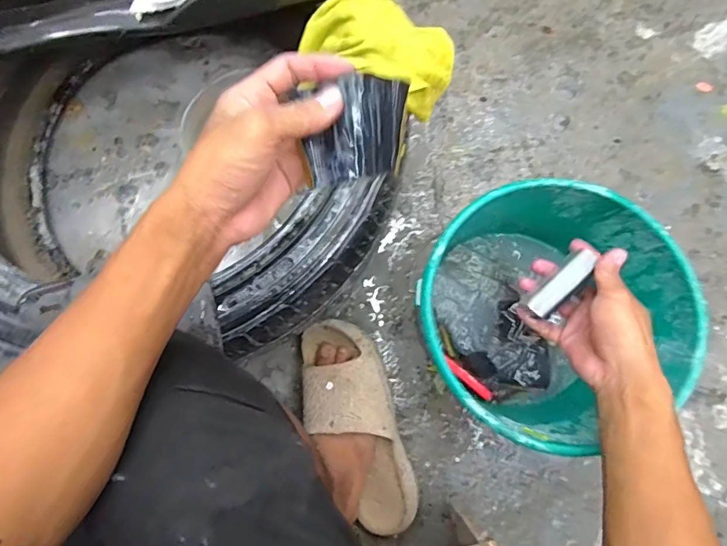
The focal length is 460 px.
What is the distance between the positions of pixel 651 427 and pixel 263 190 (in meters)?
0.365

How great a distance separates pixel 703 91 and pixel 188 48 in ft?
3.085

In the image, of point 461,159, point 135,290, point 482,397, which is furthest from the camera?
point 461,159

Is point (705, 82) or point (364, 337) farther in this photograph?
point (705, 82)

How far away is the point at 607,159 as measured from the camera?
80.9cm

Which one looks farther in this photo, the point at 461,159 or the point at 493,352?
the point at 461,159

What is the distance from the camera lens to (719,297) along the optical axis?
781 mm

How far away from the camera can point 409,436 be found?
73.0cm

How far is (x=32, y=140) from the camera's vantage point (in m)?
0.771

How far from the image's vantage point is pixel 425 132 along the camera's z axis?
2.606 feet

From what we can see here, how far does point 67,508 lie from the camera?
24.7 cm

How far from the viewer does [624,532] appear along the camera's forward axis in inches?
15.26

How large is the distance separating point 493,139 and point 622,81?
0.261 metres

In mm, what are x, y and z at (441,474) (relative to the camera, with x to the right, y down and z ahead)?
(113, 295, 723)

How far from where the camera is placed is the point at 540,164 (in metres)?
0.796

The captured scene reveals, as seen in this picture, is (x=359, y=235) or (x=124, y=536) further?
(x=359, y=235)

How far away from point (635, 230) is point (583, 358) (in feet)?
0.545

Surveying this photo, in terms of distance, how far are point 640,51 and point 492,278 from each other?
544mm

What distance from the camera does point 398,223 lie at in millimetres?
783

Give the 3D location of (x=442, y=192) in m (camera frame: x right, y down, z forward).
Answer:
(0.132, -0.140, 0.785)

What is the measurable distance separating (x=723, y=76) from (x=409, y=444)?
0.848 meters

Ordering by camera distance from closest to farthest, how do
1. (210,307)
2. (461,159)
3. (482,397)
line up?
(210,307) → (482,397) → (461,159)

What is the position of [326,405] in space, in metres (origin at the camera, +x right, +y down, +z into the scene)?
(-0.053, 0.179, 0.649)
